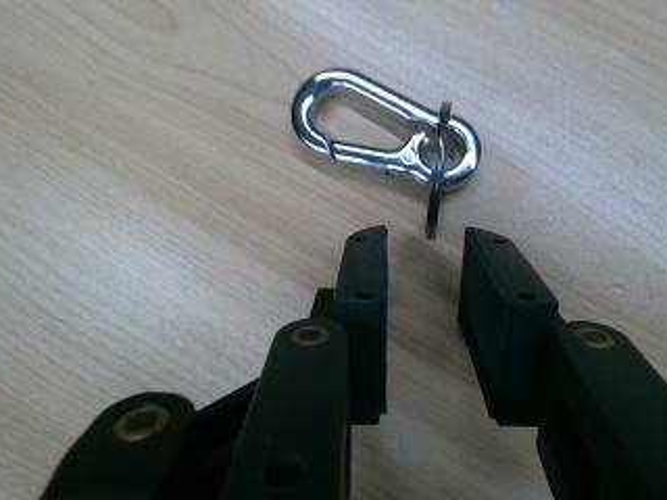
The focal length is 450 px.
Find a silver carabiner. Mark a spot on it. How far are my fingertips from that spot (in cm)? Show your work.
Where the fingertips would meet: pixel (422, 276), depth ≈ 11.2 cm
Silver carabiner: pixel (401, 161), depth ≈ 11.4 cm
Ahead = object depth − fingertip depth = 11.4 − 11.2 = 0.2 cm
Right of the fingertips ≈ -0.5 cm
Down from the fingertips ≈ -2.9 cm
Total distance = √(ahead² + right² + down²) = √(0.2² + (-0.5)² + (-2.9)²) = 2.9 cm
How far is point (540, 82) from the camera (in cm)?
11.7
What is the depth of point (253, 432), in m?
0.052
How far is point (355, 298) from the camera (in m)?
0.073
